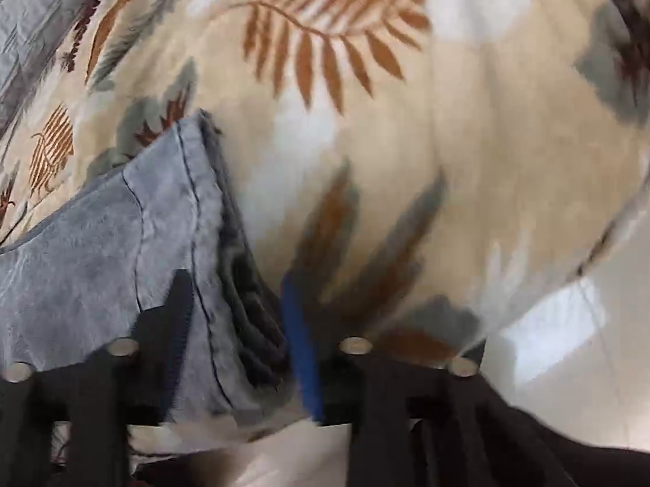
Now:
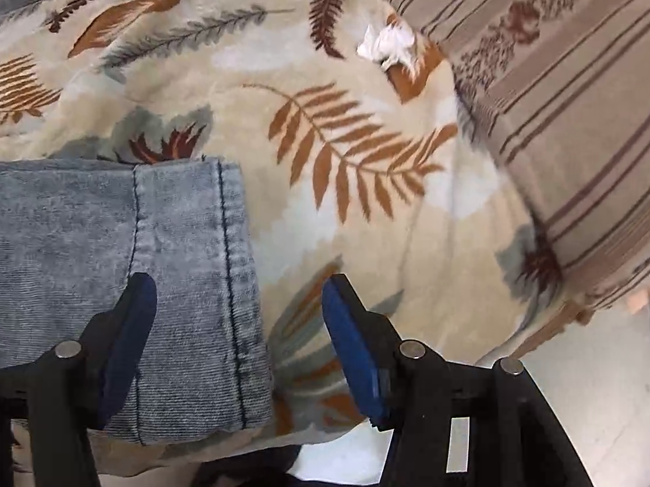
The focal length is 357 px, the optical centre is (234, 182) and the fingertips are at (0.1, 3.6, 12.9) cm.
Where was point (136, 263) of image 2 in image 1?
[140, 257]
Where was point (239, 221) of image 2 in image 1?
[203, 178]
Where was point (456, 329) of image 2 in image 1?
[547, 206]
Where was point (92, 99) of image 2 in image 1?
[88, 123]
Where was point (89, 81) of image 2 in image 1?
[85, 107]
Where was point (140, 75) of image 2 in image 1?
[128, 70]
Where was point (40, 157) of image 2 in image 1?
[77, 191]
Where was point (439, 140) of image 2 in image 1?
out of view
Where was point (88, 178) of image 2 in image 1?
[97, 195]
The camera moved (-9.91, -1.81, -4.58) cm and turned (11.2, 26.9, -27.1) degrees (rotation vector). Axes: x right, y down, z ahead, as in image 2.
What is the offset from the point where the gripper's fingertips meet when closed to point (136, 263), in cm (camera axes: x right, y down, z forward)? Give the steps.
Match in image 1: (140, 257)
Lens distortion: small
With the camera's turn undone = (140, 257) rotated by (-11.2, -26.9, 27.1) degrees = (-150, 247)
Disparity in x = -150 − 136 = -286 px
Pixels from centre = -150 − 234 = -384 px
Depth = (focal length × move right − pixels from centre × move ahead) / disparity = (357 × (-9.91) − (-384) × (-4.58)) / (-286) = (-3537.87 − 1758.72) / (-286) = -5296.59 / (-286) = 18.5 cm
Right of the camera ≈ -5.3 cm
Down from the camera ≈ 4.4 cm
From the fingertips = (right, down, depth) − fingertips = (-5.3, 4.4, 18.5) − (0.1, 3.6, 12.9) = (-5.4, 0.8, 5.6) cm
Is that point where the fingertips would close? no
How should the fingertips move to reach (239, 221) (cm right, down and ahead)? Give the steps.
Match in image 1: (203, 178)
Lens distortion: small
With the camera's turn undone = (203, 178) rotated by (-11.2, -26.9, 27.1) degrees = (6, 191)
Disparity in x = 6 − 239 = -233 px
Pixels from centre = 6 − 234 = -228 px
Depth = (focal length × move right − pixels from centre × move ahead) / disparity = (357 × (-9.91) − (-228) × (-4.58)) / (-233) = (-3537.87 − 1044.24) / (-233) = -4582.11 / (-233) = 19.7 cm
Right of the camera = (x − centre x) × depth / focal length = (239 − 234) × 19.7 / 357 = 0.3 cm
Down from the camera = (y − centre y) × depth / focal length = (221 − 182) × 19.7 / 357 = 2.2 cm
From the fingertips = (right, down, depth) − fingertips = (0.3, 2.2, 19.7) − (0.1, 3.6, 12.9) = (0.2, -1.4, 6.8) cm
Is that point where the fingertips would close? no
